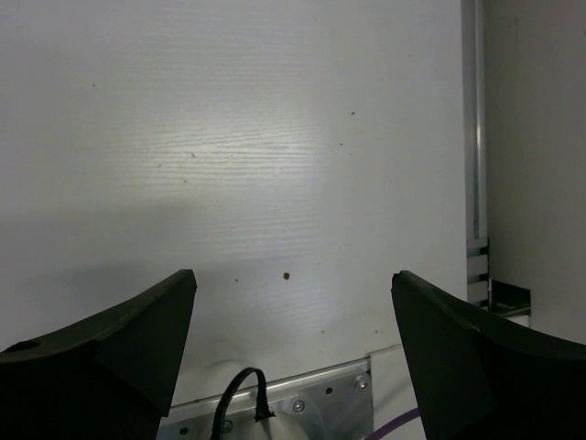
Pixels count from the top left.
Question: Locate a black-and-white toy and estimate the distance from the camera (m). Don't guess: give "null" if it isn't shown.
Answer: null

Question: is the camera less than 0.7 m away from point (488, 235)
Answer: Yes

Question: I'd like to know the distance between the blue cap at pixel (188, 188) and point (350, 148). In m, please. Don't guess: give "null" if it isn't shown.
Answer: null

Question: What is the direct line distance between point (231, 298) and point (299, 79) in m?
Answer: 0.181

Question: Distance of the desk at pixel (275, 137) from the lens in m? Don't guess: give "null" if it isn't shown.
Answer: 0.282

